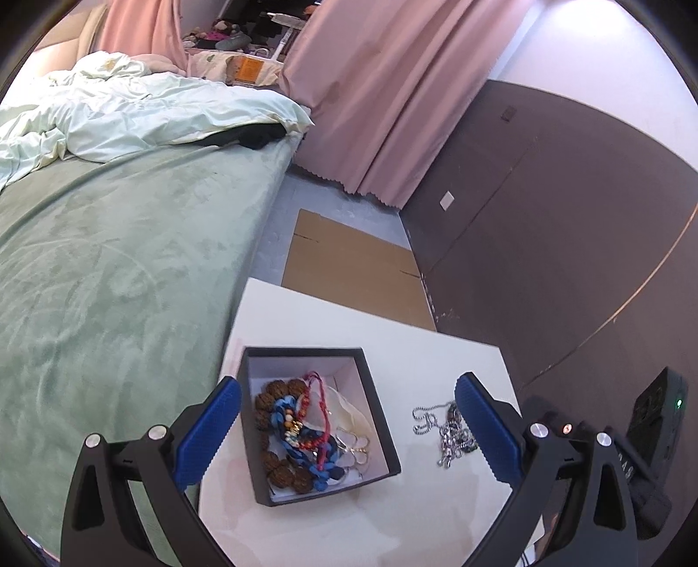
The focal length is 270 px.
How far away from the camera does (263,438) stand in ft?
0.613

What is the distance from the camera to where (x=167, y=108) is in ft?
1.474

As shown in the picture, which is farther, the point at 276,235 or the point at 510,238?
the point at 276,235

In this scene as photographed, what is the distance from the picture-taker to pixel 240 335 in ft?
0.840

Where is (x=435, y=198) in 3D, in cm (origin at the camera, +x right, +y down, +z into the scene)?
(50.5, -59.1, 144.5)

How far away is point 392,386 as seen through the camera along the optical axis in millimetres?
301

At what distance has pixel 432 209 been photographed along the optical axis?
1451 mm

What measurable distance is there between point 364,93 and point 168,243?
4.520 feet

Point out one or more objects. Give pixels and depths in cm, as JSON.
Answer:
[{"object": "white table", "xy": [392, 344], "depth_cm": 34.6}]

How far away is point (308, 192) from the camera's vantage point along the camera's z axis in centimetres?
149.9

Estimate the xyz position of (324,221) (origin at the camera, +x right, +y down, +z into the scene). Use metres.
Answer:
(-0.127, -0.401, 1.352)

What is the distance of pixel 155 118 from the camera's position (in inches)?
14.87

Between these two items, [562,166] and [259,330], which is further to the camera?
[562,166]

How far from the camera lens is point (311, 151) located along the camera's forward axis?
1.418 m

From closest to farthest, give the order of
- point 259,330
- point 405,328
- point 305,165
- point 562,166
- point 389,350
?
point 259,330, point 389,350, point 405,328, point 562,166, point 305,165

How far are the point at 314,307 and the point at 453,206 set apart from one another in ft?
3.964

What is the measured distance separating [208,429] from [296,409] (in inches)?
5.59

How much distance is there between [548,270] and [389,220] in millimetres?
1158
